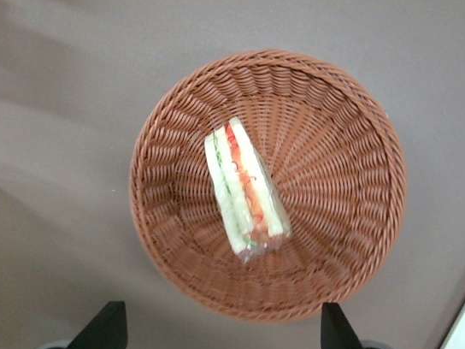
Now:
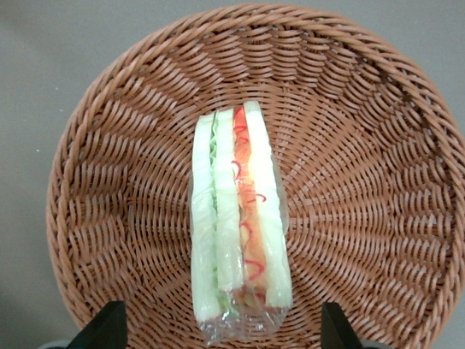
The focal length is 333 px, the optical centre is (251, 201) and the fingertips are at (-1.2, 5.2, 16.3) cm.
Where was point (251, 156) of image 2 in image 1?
[241, 155]
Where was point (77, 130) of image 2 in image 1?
[141, 149]
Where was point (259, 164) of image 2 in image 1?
[247, 158]
